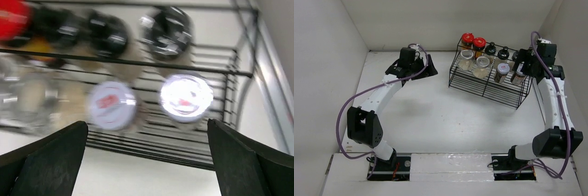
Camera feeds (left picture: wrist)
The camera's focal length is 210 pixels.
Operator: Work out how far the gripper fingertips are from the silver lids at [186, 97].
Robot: 102 mm
